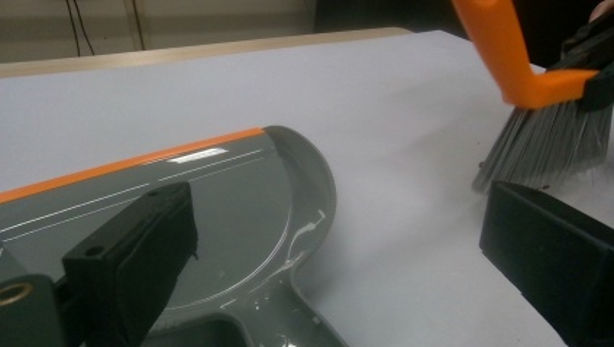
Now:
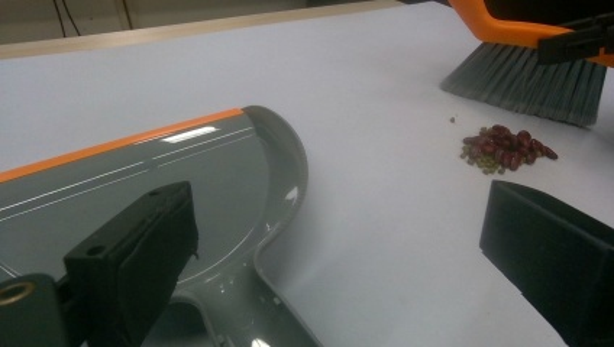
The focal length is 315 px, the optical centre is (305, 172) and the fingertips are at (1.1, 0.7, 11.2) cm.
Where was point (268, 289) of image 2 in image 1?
[305, 308]
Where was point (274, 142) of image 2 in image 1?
[294, 163]
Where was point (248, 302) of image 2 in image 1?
[283, 321]
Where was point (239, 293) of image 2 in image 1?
[275, 310]
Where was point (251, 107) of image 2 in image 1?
[272, 127]
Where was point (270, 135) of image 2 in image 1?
[290, 155]
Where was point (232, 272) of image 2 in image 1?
[267, 288]
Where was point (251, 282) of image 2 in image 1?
[286, 299]
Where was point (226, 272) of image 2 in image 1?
[261, 288]
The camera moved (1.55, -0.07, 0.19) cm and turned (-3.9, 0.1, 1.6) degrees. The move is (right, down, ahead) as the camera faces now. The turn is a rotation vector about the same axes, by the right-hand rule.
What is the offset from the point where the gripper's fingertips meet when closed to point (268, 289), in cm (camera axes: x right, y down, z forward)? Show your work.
Same point in image 1: (305, 308)
Lens distortion: small
Corrected for the turn = (305, 308) rotated by (3.9, -0.1, -1.6) degrees = (308, 283)
Disparity in x = 308 - 268 = 40 px
Pixels from centre = 308 - 305 = 3 px
Depth = (focal length * move right - pixels from centre * move ahead) / disparity = (315 * 1.55 - 3 * 0.19) / 40 = (488.25 - 0.57) / 40 = 487.68 / 40 = 12.2 cm
Right of the camera = (x - centre x) * depth / focal length = (268 - 305) * 12.2 / 315 = -1.4 cm
Down from the camera = (y - centre y) * depth / focal length = (289 - 172) * 12.2 / 315 = 4.5 cm
Offset = (right, down, depth) - fingertips = (-1.4, 4.5, 12.2) - (1.1, 0.7, 11.2) = (-2.5, 3.8, 1.0) cm
Would closing now pinch that exact spot? no
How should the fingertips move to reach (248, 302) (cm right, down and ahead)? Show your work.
Same point in image 1: (283, 321)
Lens distortion: small
Corrected for the turn = (283, 321) rotated by (3.9, -0.1, -1.6) degrees = (287, 296)
Disparity in x = 287 - 248 = 39 px
Pixels from centre = 287 - 305 = -18 px
Depth = (focal length * move right - pixels from centre * move ahead) / disparity = (315 * 1.55 - (-18) * 0.19) / 39 = (488.25 - (-3.42)) / 39 = 491.67 / 39 = 12.6 cm
Right of the camera = (x - centre x) * depth / focal length = (248 - 305) * 12.6 / 315 = -2.3 cm
Down from the camera = (y - centre y) * depth / focal length = (302 - 172) * 12.6 / 315 = 5.2 cm
Offset = (right, down, depth) - fingertips = (-2.3, 5.2, 12.6) - (1.1, 0.7, 11.2) = (-3.4, 4.5, 1.4) cm
Would closing now pinch that exact spot? no
